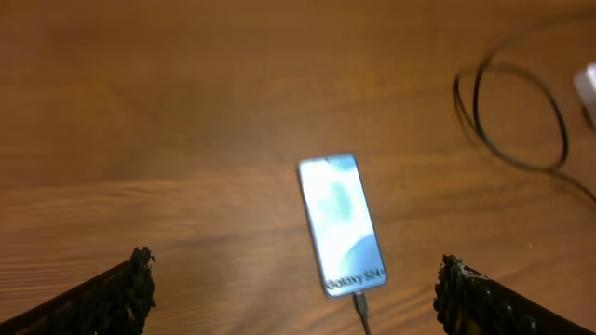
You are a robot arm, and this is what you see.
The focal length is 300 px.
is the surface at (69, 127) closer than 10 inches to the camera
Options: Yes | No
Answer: No
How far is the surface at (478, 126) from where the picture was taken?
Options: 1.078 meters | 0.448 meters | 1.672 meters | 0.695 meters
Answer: 0.448 meters
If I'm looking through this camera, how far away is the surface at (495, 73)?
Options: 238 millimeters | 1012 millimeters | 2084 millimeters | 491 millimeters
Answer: 491 millimeters
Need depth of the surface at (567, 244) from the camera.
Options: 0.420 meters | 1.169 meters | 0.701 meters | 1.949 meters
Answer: 0.420 meters
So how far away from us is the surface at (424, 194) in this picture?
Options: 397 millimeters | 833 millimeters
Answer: 397 millimeters
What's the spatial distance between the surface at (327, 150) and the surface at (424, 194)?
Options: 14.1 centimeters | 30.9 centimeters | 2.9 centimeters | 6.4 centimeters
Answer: 14.1 centimeters
